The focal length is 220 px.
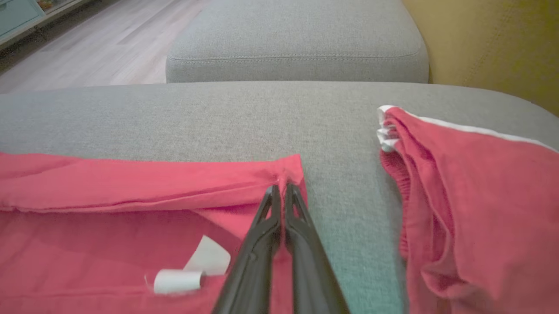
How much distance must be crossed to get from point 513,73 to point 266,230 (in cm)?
46.4

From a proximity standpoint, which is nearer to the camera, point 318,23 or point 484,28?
point 484,28

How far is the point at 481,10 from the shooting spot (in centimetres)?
30.0

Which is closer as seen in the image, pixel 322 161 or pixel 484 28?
pixel 322 161

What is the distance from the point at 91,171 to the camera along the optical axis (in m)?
0.176

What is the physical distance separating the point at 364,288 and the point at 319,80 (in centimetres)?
36.7

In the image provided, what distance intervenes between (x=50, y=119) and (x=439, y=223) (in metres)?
0.412

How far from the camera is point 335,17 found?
0.424 m

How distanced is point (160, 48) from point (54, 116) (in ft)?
4.229

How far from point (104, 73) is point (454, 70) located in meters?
1.551

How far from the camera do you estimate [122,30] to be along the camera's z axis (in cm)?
154.2

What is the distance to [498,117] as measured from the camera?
0.729 feet

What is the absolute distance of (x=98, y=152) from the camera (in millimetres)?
207

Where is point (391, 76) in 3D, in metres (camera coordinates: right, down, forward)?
(0.202, -0.177, 0.385)

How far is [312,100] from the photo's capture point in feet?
0.806

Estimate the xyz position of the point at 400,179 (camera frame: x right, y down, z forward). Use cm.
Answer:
(8.2, 0.3, 14.4)

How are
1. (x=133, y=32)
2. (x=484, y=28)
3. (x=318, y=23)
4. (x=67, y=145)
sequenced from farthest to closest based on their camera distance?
1. (x=133, y=32)
2. (x=318, y=23)
3. (x=484, y=28)
4. (x=67, y=145)

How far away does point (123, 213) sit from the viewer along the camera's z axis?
0.512 ft

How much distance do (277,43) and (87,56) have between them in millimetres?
1638

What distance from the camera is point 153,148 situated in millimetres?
205

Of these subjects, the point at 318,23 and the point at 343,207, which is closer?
the point at 343,207

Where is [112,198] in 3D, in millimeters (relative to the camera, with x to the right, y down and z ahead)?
(-120, 17, 152)

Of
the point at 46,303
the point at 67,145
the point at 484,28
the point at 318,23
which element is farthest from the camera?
the point at 318,23
